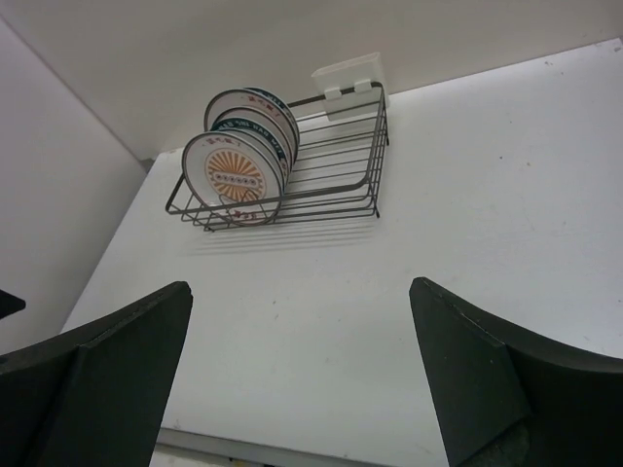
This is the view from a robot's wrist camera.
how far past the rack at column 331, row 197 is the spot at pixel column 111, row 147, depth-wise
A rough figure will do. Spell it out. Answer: thirty-eight centimetres
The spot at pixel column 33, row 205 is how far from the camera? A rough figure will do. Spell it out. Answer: eighty-eight centimetres
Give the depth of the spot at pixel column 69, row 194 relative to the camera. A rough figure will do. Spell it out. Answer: ninety-seven centimetres
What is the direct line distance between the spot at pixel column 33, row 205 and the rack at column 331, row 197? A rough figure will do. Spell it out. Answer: seventy centimetres
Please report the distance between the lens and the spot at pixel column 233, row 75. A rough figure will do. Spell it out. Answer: eighty-six centimetres
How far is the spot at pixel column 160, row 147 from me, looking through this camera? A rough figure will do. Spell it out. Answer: one hundred eleven centimetres
